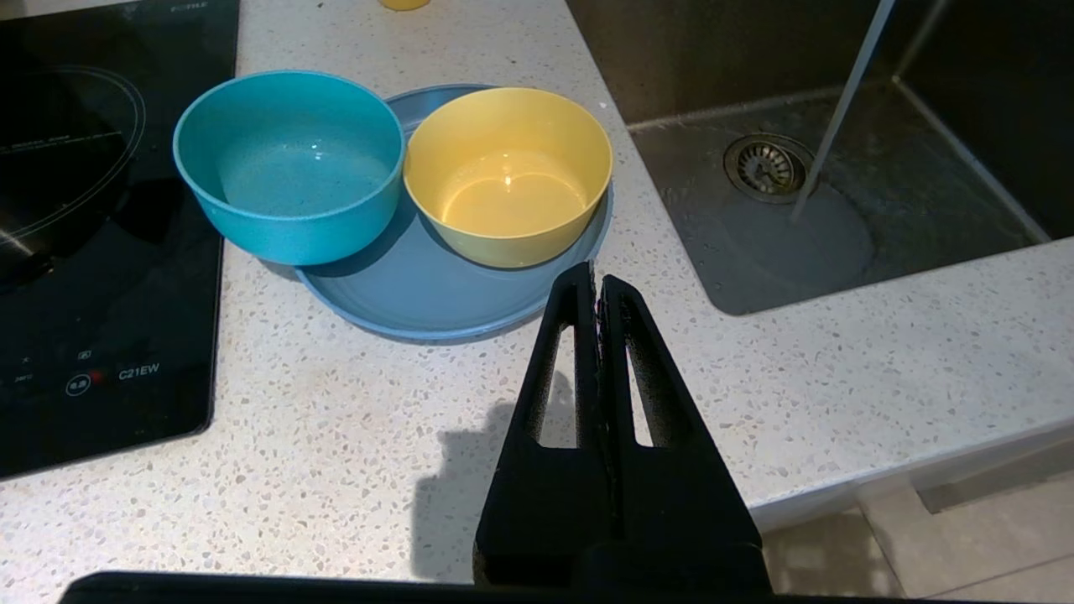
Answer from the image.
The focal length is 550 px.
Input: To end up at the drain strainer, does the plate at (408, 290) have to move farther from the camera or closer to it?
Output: farther
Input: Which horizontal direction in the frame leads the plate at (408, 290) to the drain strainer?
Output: right
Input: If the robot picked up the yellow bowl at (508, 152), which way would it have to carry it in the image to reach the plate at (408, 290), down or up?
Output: down
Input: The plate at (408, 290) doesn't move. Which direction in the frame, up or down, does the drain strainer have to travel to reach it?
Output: down
